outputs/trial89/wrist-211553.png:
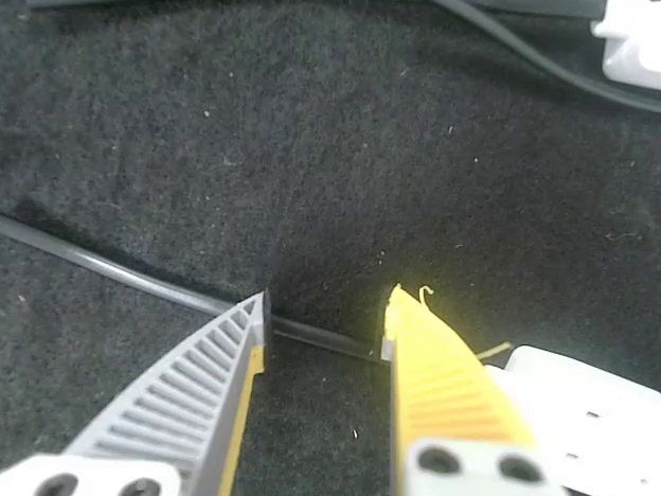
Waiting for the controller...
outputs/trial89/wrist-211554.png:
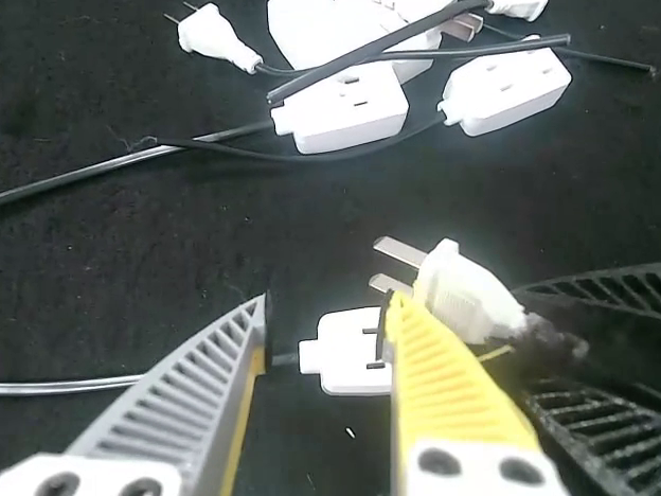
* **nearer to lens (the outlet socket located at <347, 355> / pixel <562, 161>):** The outlet socket located at <347, 355>.
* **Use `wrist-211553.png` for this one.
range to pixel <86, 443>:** 7.6 centimeters.
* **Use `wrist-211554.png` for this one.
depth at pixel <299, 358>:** 17.3 centimeters.
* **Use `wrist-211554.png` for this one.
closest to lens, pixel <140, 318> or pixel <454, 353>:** Pixel <454, 353>.
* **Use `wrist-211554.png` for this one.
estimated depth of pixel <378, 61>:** 19.7 centimeters.
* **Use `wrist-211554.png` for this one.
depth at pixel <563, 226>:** 21.0 centimeters.
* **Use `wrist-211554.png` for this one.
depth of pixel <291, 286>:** 18.8 centimeters.
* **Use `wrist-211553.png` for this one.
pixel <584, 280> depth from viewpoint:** 13.5 centimeters.
